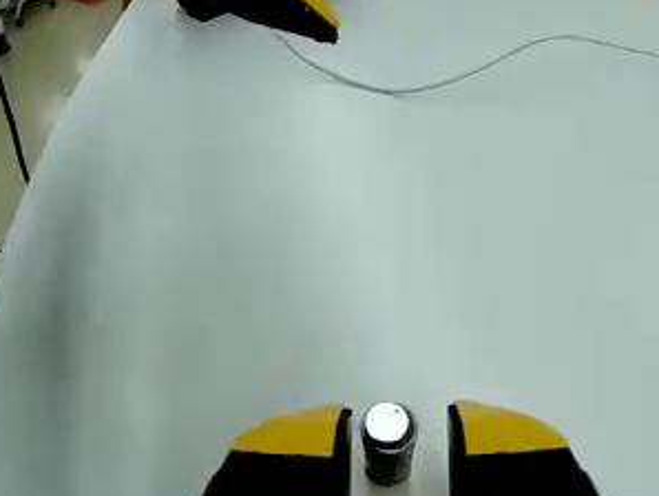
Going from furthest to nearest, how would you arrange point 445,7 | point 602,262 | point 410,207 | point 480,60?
point 445,7, point 480,60, point 410,207, point 602,262

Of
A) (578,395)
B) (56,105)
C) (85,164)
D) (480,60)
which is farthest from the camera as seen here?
(56,105)

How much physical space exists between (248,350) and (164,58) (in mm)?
303

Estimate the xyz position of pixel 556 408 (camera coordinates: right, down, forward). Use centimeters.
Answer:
(8.7, 6.7, 16.3)

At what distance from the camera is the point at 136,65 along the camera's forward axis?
0.380 meters

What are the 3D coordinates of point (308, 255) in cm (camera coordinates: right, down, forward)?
(-1.0, 0.4, 22.6)

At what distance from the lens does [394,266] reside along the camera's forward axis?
0.217 metres

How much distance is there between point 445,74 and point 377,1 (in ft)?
0.540

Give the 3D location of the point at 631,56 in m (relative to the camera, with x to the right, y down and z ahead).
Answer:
(0.274, -0.171, 0.335)

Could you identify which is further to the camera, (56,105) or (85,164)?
(56,105)

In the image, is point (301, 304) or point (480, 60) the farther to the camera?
point (480, 60)

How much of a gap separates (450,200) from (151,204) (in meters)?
0.170

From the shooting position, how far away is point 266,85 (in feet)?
1.084

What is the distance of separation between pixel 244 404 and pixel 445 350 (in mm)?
85

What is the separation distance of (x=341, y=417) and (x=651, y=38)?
0.480 metres

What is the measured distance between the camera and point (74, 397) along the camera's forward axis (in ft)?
0.605

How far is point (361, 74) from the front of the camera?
1.086 feet

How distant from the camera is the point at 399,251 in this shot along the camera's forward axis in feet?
0.731

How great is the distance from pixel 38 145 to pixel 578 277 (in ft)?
6.935

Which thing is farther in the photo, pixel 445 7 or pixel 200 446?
pixel 445 7

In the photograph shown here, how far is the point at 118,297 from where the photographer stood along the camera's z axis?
0.718 feet

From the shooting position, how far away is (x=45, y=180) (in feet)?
0.937

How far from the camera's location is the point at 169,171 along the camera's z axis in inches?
10.88
